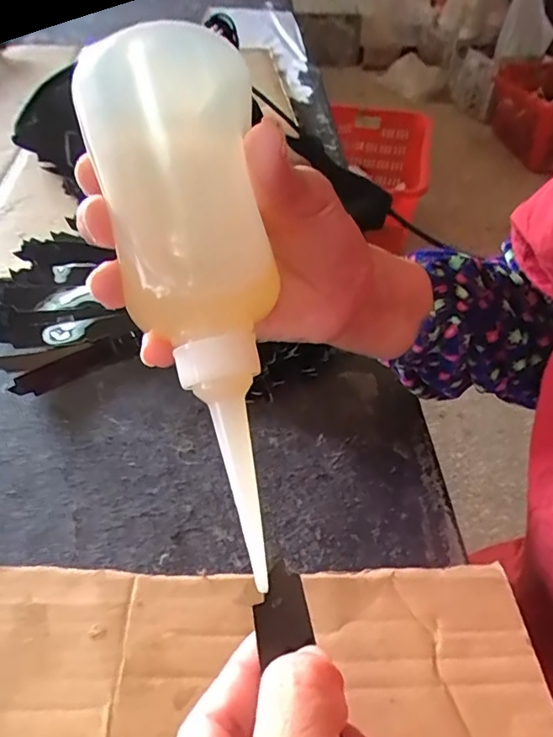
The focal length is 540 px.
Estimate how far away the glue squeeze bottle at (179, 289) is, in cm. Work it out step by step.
Edges: (125, 28), (266, 593)
Actual size ~ 20.3 cm
Size in the image = sqrt((266 - 125)**2 + (593 - 28)**2) = 582 px
Depth = focal length * actual size / size in the image = 540 * 20.3 / 582 = 18.8 cm
